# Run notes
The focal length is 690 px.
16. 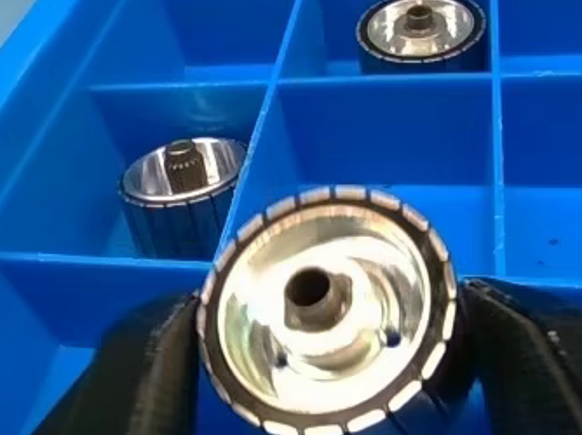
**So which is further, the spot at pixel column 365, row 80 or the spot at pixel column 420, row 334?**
the spot at pixel column 365, row 80

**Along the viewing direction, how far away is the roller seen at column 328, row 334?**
about 9.8 cm

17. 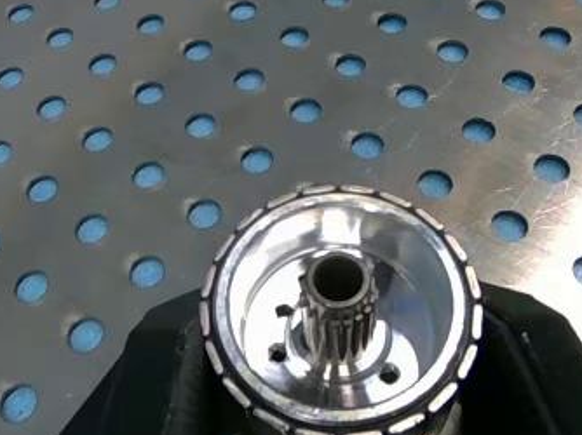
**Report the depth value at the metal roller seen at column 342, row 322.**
about 8.8 cm

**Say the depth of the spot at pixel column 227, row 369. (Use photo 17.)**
about 9.0 cm

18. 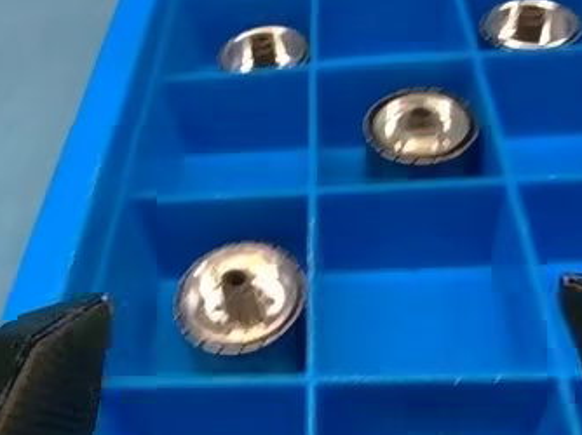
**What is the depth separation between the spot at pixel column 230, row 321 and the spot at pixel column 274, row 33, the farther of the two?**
about 7.5 cm

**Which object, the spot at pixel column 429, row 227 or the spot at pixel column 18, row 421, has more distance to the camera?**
the spot at pixel column 429, row 227

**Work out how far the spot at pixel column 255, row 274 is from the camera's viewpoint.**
about 18.0 cm

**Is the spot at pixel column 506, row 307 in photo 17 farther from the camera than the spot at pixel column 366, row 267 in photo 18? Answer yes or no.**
no

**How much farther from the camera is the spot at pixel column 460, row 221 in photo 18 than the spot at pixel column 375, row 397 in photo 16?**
9.5 cm

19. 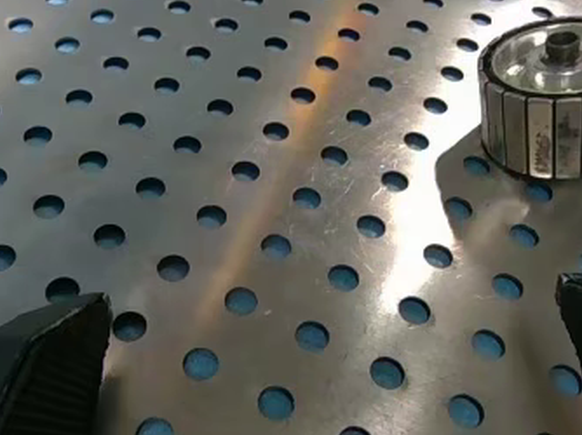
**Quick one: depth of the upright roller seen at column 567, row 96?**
about 14.2 cm

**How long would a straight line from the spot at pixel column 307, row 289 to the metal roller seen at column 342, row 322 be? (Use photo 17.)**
about 0.6 cm

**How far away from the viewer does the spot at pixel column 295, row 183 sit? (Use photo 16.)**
about 17.2 cm

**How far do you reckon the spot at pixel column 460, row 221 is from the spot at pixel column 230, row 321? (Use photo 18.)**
about 6.8 cm

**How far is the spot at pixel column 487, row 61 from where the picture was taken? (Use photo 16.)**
about 17.7 cm

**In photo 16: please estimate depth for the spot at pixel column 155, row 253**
about 16.5 cm

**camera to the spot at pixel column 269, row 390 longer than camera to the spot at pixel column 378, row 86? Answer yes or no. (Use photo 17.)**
no

